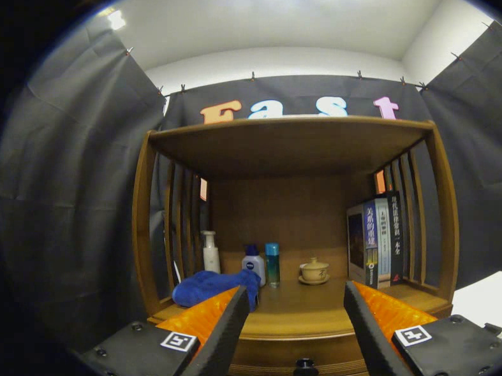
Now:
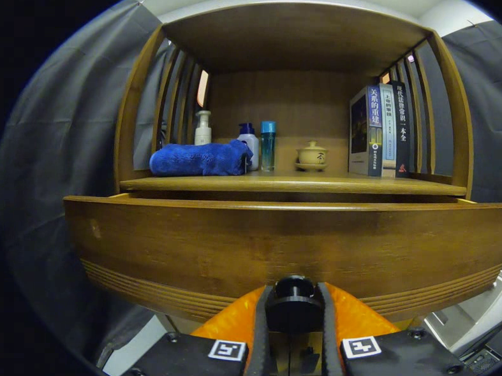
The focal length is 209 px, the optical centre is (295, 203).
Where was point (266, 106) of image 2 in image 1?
[266, 219]
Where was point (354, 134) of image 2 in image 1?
[352, 246]
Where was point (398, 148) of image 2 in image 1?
[392, 262]
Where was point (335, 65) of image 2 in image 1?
[330, 171]
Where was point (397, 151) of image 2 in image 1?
[392, 265]
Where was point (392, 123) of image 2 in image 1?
[387, 240]
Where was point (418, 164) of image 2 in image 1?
[411, 271]
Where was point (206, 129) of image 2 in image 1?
[213, 250]
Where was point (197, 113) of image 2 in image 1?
[202, 232]
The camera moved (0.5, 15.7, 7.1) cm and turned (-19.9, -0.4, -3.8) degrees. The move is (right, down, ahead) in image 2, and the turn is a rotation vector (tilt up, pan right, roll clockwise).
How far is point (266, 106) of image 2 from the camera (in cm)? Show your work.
In image 1: (266, 219)
Lens distortion: too large to triangulate
Depth ≈ 55.4 cm
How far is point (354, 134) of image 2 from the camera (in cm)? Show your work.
In image 1: (352, 246)
Lens distortion: too large to triangulate
Depth ≈ 51.5 cm
